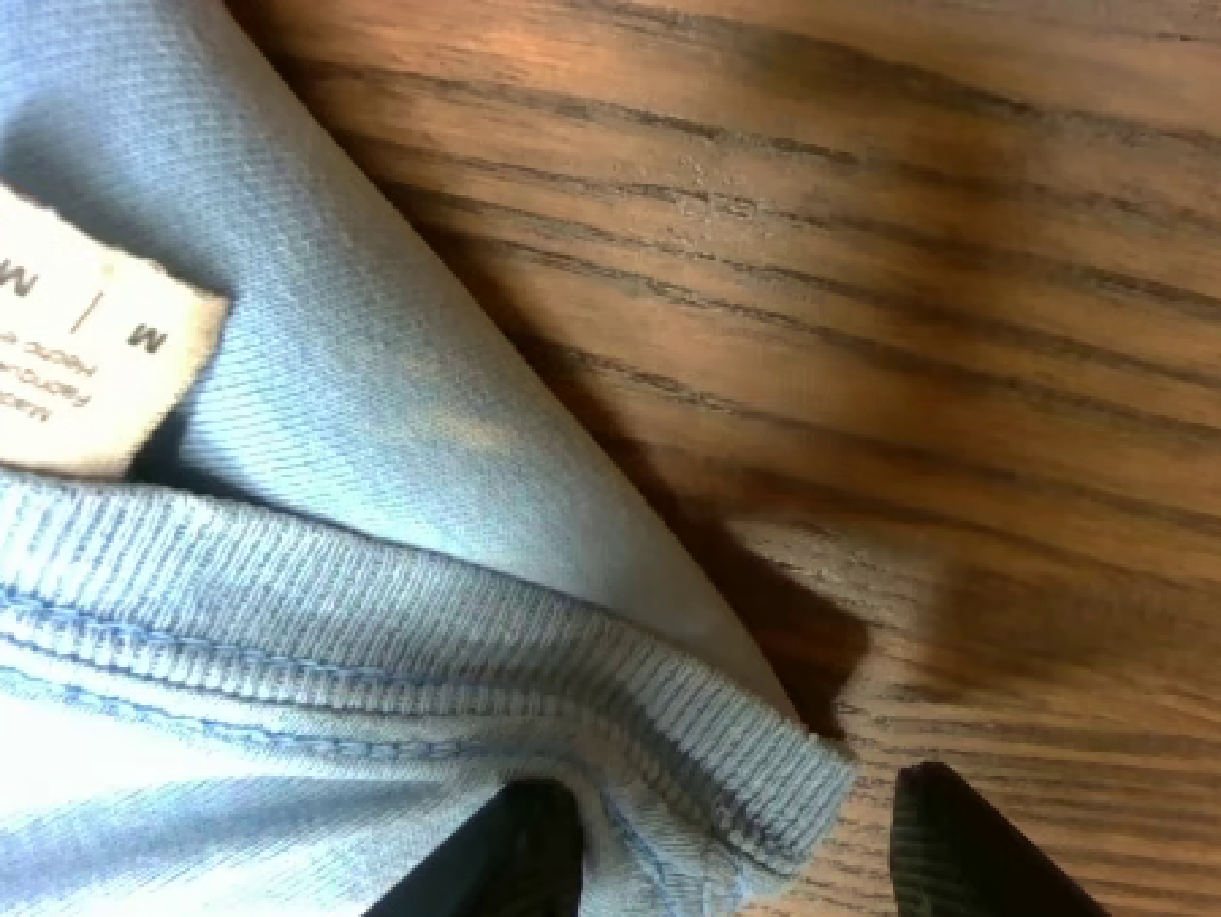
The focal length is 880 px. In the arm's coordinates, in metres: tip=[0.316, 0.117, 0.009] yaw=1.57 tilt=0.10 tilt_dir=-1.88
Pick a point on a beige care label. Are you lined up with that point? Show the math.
Beige care label: pixel (47, 340)
Where the gripper would land: (740, 765)
Error right in the picture: about -0.068 m
Error up in the picture: about 0.049 m
Picture right, in the arm's axes = (cos(yaw), sin(yaw)) = (cos(1.57), sin(1.57)) = (0.001, 1.000)
Picture up, in the arm's axes = (-sin(yaw), cos(yaw)) = (-1.000, 0.001)
Move = error right * picture right + error up * picture up = -0.068 * (0.001, 1.000) + 0.049 * (-1.000, 0.001) = (-0.049, -0.068) m
New position = tip + move = (0.316, 0.117) + (-0.049, -0.068) = (0.267, 0.049) m
Length of the move = sqrt((-0.049)^2 + (-0.068)^2) = 0.084 m
Lined up (within 0.02 m)? 0.084 >= 0.02, so no
